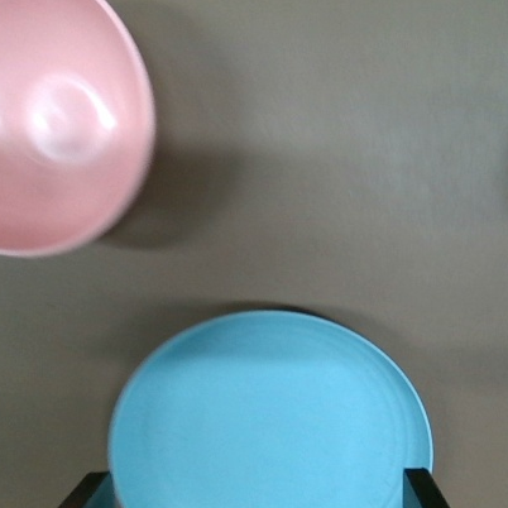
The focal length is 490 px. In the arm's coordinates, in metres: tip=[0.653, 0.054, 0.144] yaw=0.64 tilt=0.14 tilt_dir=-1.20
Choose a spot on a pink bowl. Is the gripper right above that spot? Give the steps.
Pink bowl: pixel (20, 105)
Going straight down, the gripper lands at: (281, 336)
Error right in the picture ≈ -0.139 m
Error up in the picture ≈ 0.136 m
Picture right, in the arm's axes = (cos(yaw), sin(yaw)) = (cos(0.64), sin(0.64)) = (0.802, 0.597)
Picture up, in the arm's axes = (-sin(yaw), cos(yaw)) = (-0.597, 0.802)
Move = error right * picture right + error up * picture up = -0.139 * (0.802, 0.597) + 0.136 * (-0.597, 0.802) = (-0.193, 0.026) m
New position = tip + move = (0.653, 0.054) + (-0.193, 0.026) = (0.460, 0.080) m
Length of the move = sqrt((-0.193)^2 + 0.026^2) = 0.195 m
Lined up (within 0.02 m)? 0.195 >= 0.02, so no
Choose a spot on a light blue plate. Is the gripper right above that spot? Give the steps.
Light blue plate: pixel (268, 431)
Going straight down, the gripper lands at: (281, 336)
Error right in the picture ≈ -0.009 m
Error up in the picture ≈ -0.066 m
Picture right, in the arm's axes = (cos(yaw), sin(yaw)) = (cos(0.64), sin(0.64)) = (0.802, 0.597)
Picture up, in the arm's axes = (-sin(yaw), cos(yaw)) = (-0.597, 0.802)
Move = error right * picture right + error up * picture up = -0.009 * (0.802, 0.597) + (-0.066) * (-0.597, 0.802) = (0.032, -0.058) m
New position = tip + move = (0.653, 0.054) + (0.032, -0.058) = (0.685, -0.004) m
Length of the move = sqrt(0.032^2 + (-0.058)^2) = 0.066 m
Lined up (within 0.02 m)? 0.066 >= 0.02, so no
